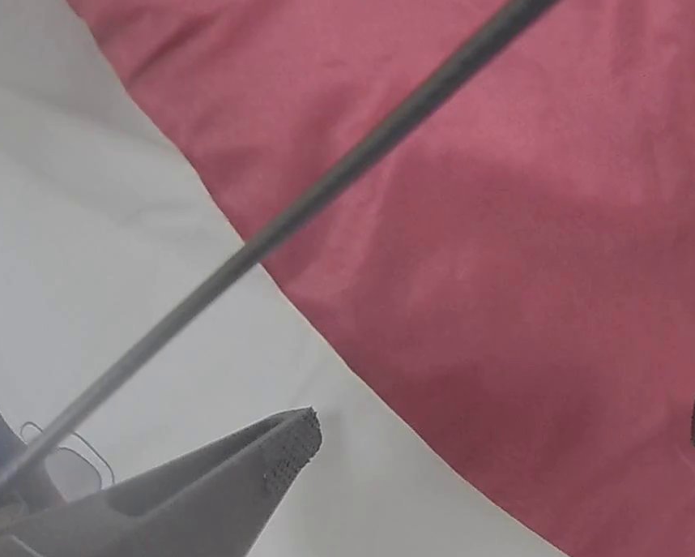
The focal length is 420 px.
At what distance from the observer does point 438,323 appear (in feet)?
0.339

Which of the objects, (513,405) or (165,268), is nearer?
(513,405)

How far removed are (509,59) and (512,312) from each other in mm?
79

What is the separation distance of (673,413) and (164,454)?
15.1cm

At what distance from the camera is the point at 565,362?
0.103 m

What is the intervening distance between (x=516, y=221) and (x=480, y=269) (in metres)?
0.017

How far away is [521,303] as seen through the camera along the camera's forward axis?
10.4cm

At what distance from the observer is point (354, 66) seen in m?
0.114

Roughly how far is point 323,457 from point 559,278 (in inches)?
3.22

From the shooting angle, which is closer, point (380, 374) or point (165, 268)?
point (380, 374)

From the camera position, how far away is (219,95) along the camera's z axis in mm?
111

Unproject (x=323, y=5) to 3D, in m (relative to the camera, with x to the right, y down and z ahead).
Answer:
(-0.012, -0.082, 0.117)

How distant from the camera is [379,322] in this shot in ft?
0.338

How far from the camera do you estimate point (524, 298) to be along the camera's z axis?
0.341 feet

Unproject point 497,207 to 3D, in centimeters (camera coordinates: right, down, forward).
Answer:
(3.9, -1.9, 10.6)

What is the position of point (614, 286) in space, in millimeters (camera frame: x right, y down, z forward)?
(75, 4, 104)

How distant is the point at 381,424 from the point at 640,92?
0.135 metres

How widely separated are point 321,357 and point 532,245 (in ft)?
0.212

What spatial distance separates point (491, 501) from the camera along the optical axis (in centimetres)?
11.4

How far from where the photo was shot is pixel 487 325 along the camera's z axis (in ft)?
0.339
